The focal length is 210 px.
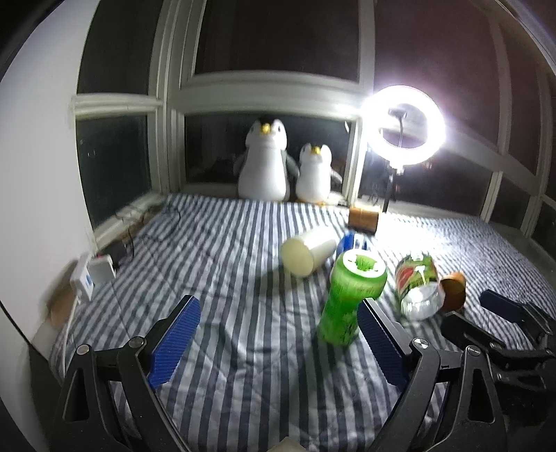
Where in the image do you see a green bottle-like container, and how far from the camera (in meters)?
(347, 299), 0.223 meters

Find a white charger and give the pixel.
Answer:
[93, 271]

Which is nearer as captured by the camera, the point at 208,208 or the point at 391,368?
the point at 391,368

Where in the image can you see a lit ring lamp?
[403, 125]

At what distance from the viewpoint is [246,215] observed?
1.907ft

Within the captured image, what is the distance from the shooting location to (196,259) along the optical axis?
39.6 cm

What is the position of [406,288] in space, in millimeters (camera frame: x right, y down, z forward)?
(200, 81, 285)

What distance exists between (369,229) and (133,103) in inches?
31.30

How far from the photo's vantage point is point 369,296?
8.38 inches

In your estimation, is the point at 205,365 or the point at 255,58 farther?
the point at 255,58

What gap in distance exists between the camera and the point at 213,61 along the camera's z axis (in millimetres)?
540

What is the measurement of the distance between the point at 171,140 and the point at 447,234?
1052 millimetres

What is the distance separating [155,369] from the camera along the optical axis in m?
0.059

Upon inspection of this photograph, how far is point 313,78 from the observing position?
55.4 centimetres

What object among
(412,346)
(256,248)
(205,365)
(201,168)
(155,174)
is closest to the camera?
(412,346)

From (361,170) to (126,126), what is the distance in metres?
0.824

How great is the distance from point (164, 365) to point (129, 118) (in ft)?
2.410

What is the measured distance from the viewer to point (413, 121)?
1.842ft

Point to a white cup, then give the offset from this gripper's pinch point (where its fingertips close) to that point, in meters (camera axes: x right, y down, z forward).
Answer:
[305, 254], offset (0.045, -0.006, 0.224)

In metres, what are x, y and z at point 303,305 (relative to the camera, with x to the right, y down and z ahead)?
(0.038, 0.106, 0.318)

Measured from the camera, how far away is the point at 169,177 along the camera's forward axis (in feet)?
2.405
